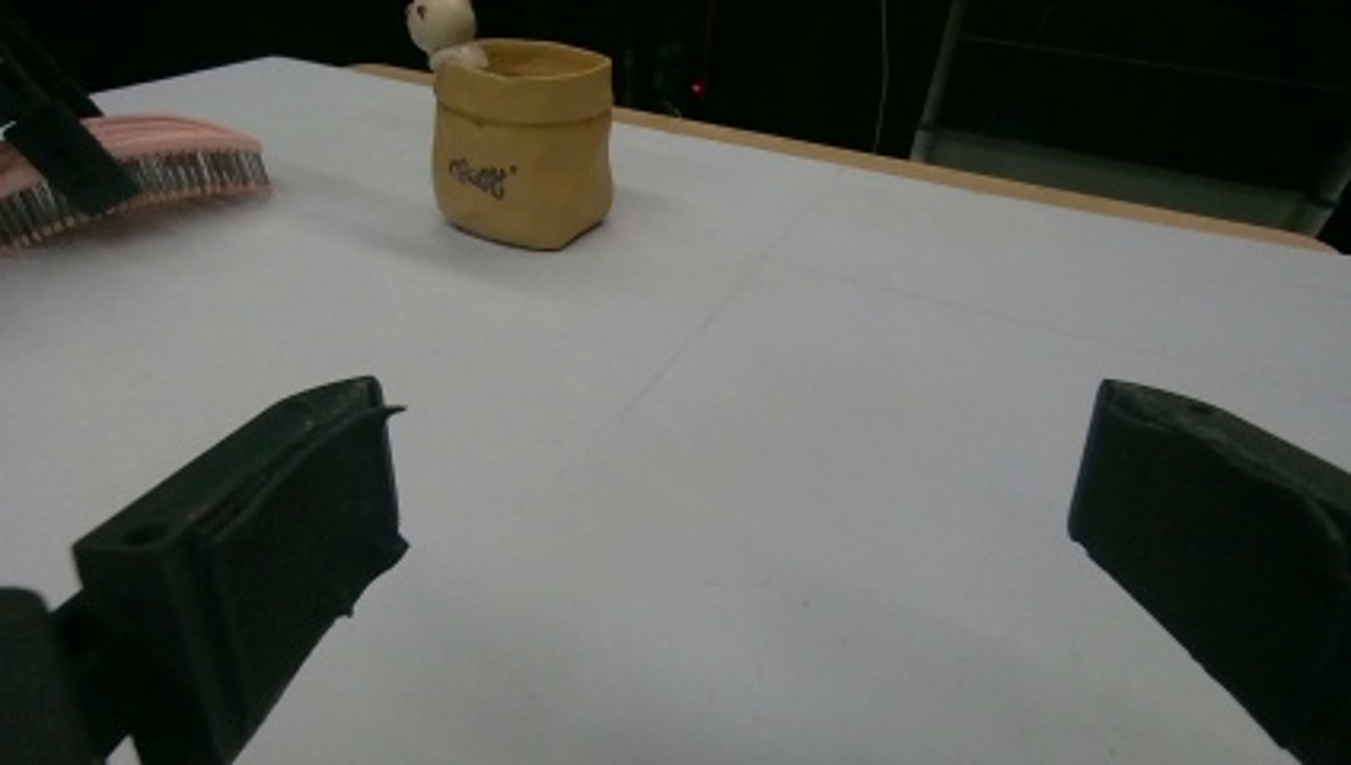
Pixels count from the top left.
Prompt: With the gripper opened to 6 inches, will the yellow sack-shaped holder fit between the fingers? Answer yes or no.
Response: yes

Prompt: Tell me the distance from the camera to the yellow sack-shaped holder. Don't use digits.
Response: twelve inches

